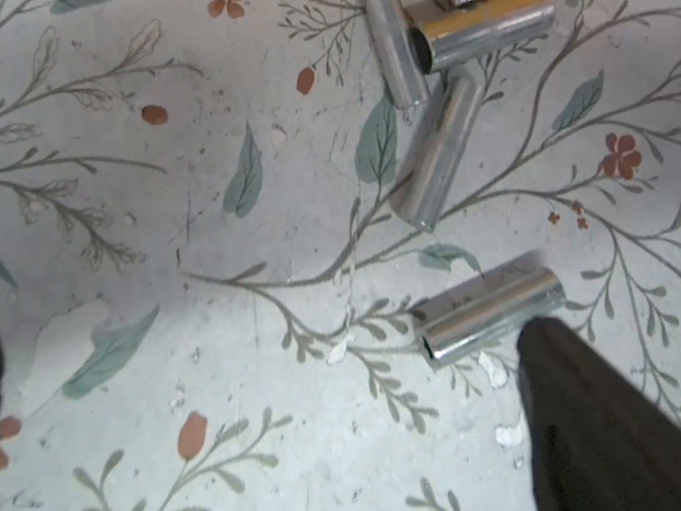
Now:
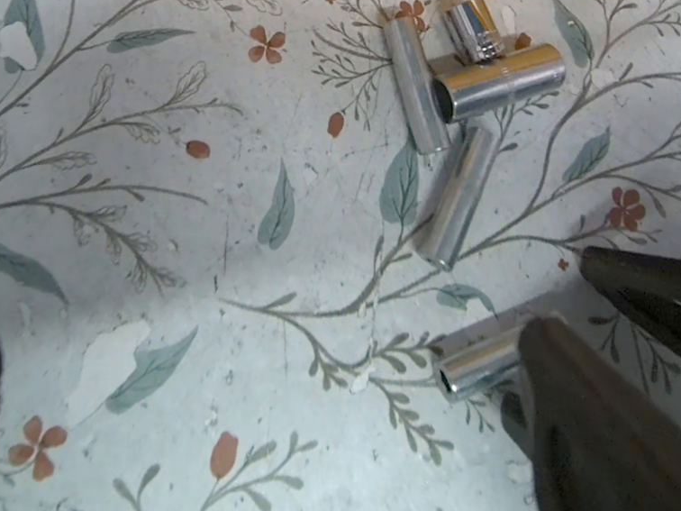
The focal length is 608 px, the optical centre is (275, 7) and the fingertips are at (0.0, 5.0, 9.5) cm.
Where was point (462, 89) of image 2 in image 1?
[442, 37]
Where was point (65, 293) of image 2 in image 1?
[13, 275]
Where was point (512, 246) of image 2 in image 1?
[498, 201]
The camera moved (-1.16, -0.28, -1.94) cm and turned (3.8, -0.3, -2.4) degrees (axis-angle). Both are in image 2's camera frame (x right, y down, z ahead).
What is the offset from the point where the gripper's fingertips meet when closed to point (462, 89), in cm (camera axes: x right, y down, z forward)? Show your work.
Match in image 1: (442, 37)
Lens distortion: small
With the camera's turn undone = (442, 37) rotated by (-3.8, 0.3, 2.4) degrees = (444, 85)
Parallax in x = 444 - 462 = -18 px
Pixels from centre = 444 - 275 = 169 px
Depth = (focal length · move right - pixels from centre · move ahead) / parallax = (608 · (-1.16) - 169 · (-1.94)) / (-18) = (-705.28 - (-327.86)) / (-18) = -377.42 / (-18) = 21.0 cm
Right of the camera ≈ 6.4 cm
Down from the camera ≈ 2.6 cm
Offset = (right, down, depth) - fingertips = (6.4, 2.6, 21.0) - (0.0, 5.0, 9.5) = (6.4, -2.4, 11.5) cm
Between the fingers? no
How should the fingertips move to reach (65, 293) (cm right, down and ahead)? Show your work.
Match in image 1: (13, 275)
Lens distortion: small
With the camera's turn undone = (13, 275) rotated by (-3.8, 0.3, 2.4) degrees = (-4, 312)
Parallax in x = -4 - 65 = -69 px
Pixels from centre = -4 - 275 = -279 px
Depth = (focal length · move right - pixels from centre · move ahead) / parallax = (608 · (-1.16) - (-279) · (-1.94)) / (-69) = (-705.28 - 541.26) / (-69) = -1246.54 / (-69) = 18.1 cm
Right of the camera ≈ -6.2 cm
Down from the camera ≈ 8.0 cm
Offset = (right, down, depth) - fingertips = (-6.2, 8.0, 18.1) - (0.0, 5.0, 9.5) = (-6.2, 3.0, 8.6) cm
Between the fingers? no
